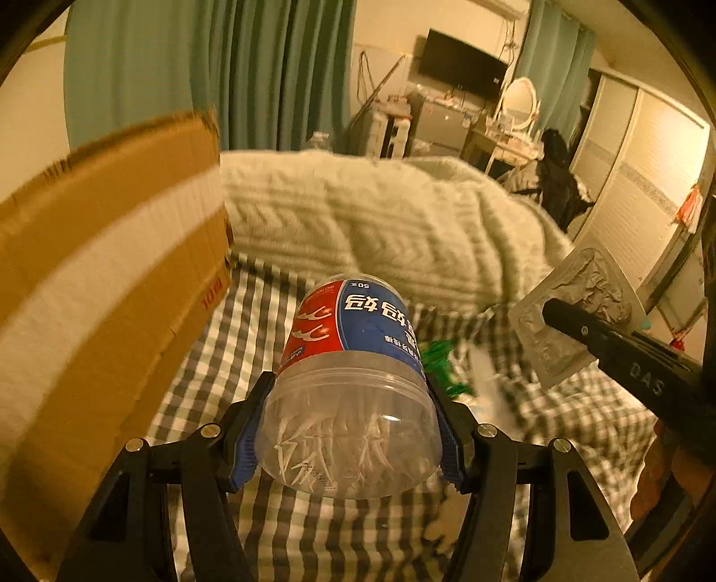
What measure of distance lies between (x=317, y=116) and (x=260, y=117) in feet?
1.449

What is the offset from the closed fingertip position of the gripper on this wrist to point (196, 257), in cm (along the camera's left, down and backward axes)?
(9.5, -6.5, -2.3)

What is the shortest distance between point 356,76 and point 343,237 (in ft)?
6.483

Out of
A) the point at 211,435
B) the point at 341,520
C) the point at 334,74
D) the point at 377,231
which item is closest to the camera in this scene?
the point at 211,435

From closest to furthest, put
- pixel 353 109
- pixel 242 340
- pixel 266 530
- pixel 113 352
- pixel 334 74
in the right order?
pixel 113 352 → pixel 266 530 → pixel 242 340 → pixel 334 74 → pixel 353 109

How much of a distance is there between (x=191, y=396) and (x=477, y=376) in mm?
282

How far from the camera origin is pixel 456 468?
6.6 centimetres

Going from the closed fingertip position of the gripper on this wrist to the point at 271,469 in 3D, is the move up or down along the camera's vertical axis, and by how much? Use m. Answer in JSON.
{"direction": "down", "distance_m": 0.021}

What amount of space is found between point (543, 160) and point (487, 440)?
190.0cm

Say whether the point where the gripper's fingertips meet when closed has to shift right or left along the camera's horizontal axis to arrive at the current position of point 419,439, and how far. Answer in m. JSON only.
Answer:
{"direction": "right", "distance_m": 0.021}

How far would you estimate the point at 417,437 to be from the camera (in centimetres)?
7.2

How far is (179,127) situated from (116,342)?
116 mm

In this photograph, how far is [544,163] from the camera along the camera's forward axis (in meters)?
1.200

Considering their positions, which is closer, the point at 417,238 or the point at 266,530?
the point at 266,530

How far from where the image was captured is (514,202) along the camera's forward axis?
1.156 feet

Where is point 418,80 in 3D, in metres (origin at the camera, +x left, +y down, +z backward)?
(-0.524, -1.664, -1.480)

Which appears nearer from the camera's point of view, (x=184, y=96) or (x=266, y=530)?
(x=266, y=530)

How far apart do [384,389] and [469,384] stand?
0.775ft

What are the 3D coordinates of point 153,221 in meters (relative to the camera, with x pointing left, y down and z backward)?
(0.096, -0.042, -0.108)

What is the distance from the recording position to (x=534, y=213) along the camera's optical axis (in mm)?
345

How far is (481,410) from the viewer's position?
0.229m

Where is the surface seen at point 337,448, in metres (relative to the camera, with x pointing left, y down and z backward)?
(0.003, 0.041, -0.072)

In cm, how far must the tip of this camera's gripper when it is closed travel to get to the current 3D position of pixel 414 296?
19.2

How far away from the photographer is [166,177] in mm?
109

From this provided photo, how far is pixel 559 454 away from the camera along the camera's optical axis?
0.184ft

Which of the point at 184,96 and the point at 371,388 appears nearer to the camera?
the point at 371,388

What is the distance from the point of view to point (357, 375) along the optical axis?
0.078m
